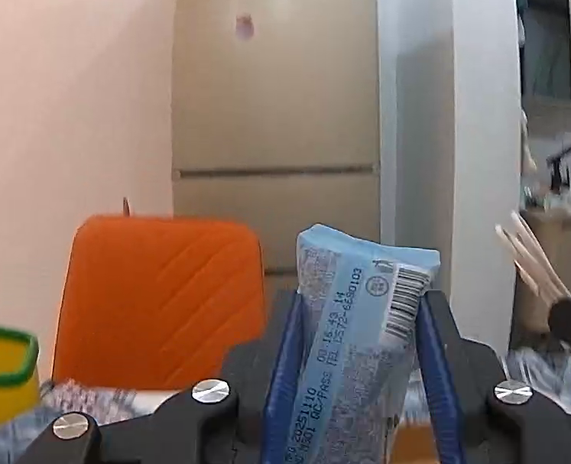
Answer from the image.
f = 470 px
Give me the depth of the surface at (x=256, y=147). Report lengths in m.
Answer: Approximately 1.102m.
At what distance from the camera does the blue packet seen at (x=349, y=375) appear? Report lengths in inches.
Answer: Approximately 4.4in.
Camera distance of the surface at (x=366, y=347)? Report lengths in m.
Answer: Approximately 0.113m.
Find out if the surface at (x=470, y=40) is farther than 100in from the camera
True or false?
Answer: False.
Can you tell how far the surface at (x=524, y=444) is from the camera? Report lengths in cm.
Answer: Approximately 6.4cm.
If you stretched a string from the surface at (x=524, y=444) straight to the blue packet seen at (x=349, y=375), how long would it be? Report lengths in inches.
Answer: Approximately 2.1in.
